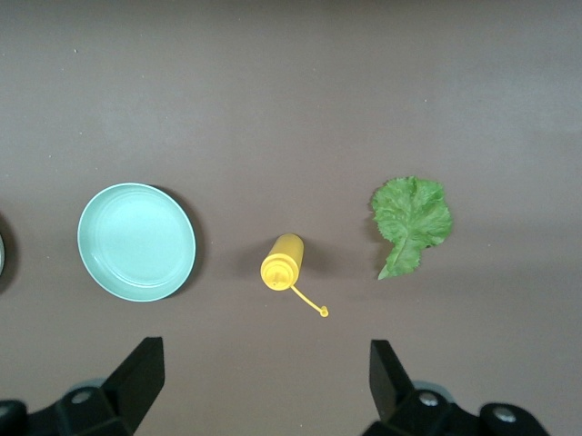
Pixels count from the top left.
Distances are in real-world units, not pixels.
| pixel (19, 352) / pixel (32, 193) distance | 306mm |
| pixel (19, 352) rearward offset from pixel (455, 262) | 93mm |
| camera-to-pixel (111, 77) distance | 551mm |
| range pixel (354, 190) to pixel (111, 77) | 422mm |
